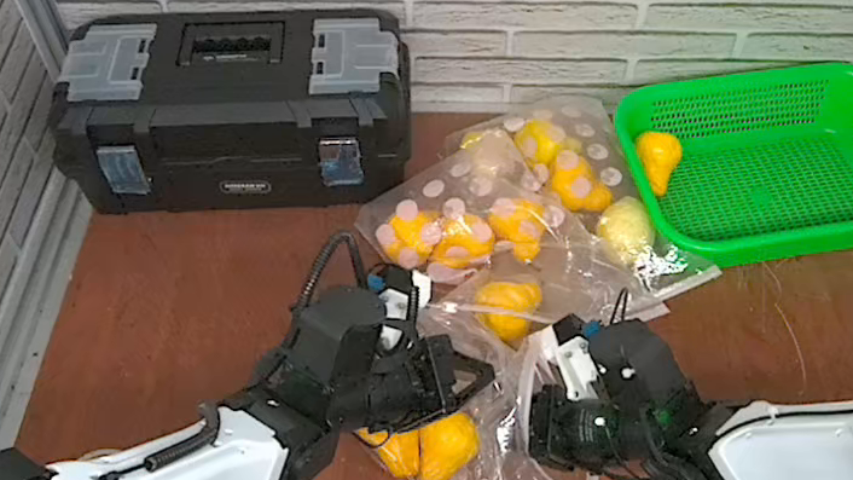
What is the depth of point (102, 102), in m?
0.996
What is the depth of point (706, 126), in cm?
116.9
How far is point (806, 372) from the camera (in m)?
0.979
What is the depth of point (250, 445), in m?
0.607
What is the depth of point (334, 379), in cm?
68.8
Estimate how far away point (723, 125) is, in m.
1.178
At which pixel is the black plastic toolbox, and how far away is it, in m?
(234, 109), 0.984 m
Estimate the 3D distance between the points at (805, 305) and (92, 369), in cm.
82.4
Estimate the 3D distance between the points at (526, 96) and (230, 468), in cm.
79.0
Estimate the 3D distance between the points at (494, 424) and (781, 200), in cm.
53.0
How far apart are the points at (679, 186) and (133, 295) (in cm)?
69.6
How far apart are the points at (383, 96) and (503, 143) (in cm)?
16.9
